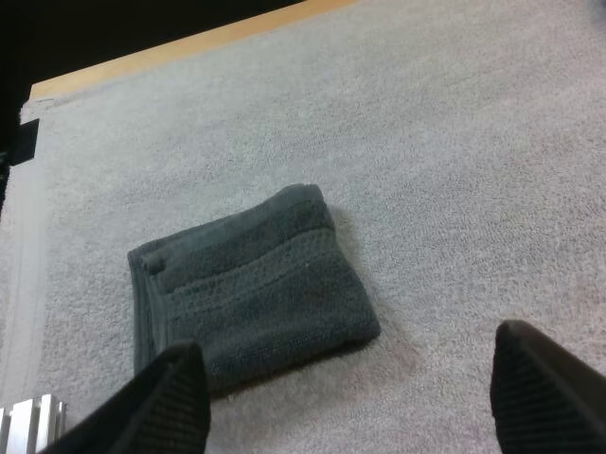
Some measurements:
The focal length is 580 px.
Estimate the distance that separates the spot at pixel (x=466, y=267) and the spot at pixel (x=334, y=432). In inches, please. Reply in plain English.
The 3D distance between the spot at pixel (x=466, y=267) and the spot at pixel (x=334, y=432) comes to 5.0 inches.
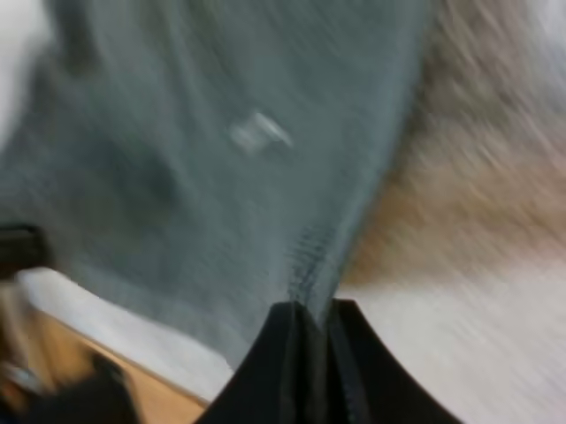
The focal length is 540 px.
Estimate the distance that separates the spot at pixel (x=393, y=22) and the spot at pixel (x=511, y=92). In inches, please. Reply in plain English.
The 3D distance between the spot at pixel (x=393, y=22) and the spot at pixel (x=511, y=92) comes to 1.6 inches.
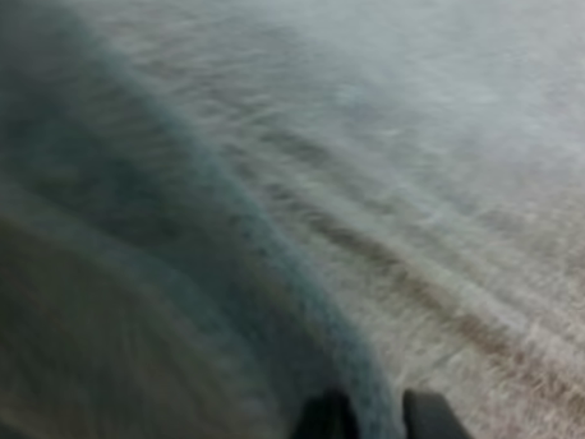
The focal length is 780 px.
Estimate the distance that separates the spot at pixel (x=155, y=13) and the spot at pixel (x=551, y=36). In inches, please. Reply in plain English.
The 3D distance between the spot at pixel (x=155, y=13) and the spot at pixel (x=551, y=36) comes to 7.2 inches.
